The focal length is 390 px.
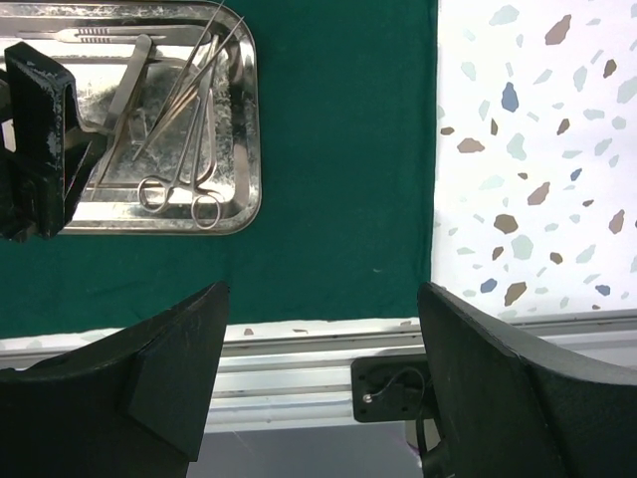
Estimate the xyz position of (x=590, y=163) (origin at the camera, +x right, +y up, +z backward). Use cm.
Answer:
(21.2, 6.5, -31.0)

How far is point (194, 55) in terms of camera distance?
27.8cm

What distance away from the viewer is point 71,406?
0.188 ft

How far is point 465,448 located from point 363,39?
266 mm

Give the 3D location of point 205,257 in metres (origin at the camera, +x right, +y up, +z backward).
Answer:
(-0.102, -0.010, -0.331)

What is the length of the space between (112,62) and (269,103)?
11.5cm

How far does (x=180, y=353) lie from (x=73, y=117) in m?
0.133

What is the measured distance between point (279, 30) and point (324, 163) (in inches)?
3.89

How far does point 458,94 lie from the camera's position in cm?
29.2

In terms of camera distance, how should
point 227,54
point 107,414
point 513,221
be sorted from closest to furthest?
point 107,414 → point 227,54 → point 513,221

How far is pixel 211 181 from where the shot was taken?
12.16 inches

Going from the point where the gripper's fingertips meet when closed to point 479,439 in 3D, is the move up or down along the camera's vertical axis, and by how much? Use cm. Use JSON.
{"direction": "down", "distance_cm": 2.8}

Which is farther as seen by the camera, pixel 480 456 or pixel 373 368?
pixel 373 368

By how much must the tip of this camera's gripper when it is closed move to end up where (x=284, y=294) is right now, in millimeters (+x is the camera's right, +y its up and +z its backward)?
(-36, -25, -194)

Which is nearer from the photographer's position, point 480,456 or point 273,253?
point 480,456

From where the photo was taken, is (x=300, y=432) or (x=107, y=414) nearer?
(x=107, y=414)

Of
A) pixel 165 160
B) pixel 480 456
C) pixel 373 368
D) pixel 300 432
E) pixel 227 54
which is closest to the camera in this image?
pixel 480 456

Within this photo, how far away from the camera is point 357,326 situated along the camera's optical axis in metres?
0.360

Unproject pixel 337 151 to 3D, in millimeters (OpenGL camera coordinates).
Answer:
(9, 72, -303)

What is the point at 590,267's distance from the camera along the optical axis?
0.341 metres

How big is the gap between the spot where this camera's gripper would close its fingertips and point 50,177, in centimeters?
13.6

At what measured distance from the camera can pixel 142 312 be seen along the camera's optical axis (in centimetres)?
34.7

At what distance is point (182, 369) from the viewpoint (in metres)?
0.101

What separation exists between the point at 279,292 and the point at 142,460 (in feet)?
0.861

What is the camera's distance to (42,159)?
0.173 meters

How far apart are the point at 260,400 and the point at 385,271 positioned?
0.183 m

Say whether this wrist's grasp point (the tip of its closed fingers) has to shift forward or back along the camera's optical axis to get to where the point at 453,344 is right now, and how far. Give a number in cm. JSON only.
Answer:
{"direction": "back", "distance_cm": 4.0}
